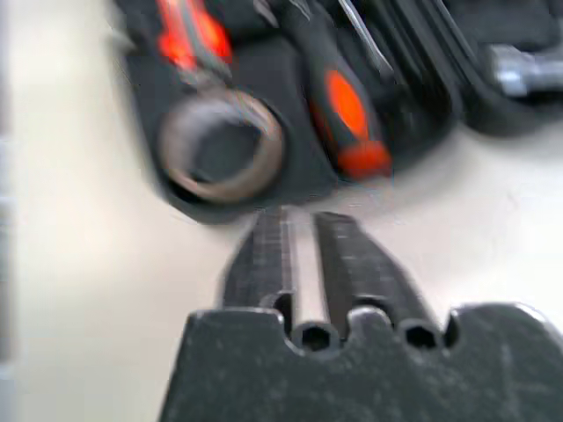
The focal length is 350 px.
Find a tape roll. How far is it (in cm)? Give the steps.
Location: (198, 113)
Opposite edges: (161, 157), (282, 136)
Apparent span = √((282 − 161)² + (157 − 136)²) = 123 px
Real span ≈ 5.6 cm
Distance from the camera = focal length × real span ÷ apparent span = 350 × 5.6 ÷ 123 = 15.9 cm
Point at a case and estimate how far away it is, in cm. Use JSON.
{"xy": [442, 90], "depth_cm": 16.0}
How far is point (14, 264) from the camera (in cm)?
16.3
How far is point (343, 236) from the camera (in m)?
0.083
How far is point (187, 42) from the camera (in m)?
0.168
